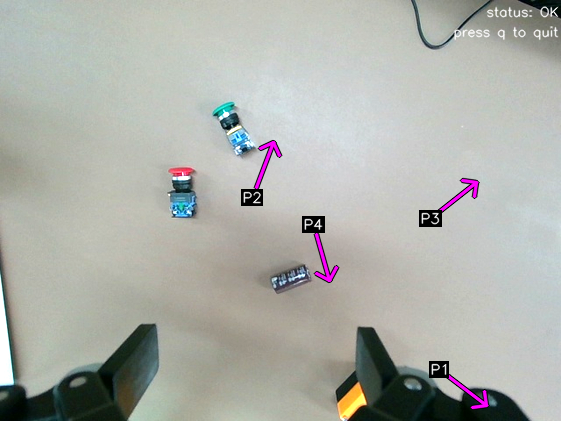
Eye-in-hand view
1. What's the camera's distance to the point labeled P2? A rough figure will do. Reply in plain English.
The point labeled P2 sits about 55 cm away.
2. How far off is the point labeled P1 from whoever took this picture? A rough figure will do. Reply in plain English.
That's 9 cm.
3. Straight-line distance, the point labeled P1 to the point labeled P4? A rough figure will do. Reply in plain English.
Close to 49 cm.
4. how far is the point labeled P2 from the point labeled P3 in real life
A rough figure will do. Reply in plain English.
Around 33 cm.
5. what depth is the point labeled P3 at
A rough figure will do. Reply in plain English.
Around 55 cm.
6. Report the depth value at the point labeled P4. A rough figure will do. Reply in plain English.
The camera is 58 cm from the point labeled P4.
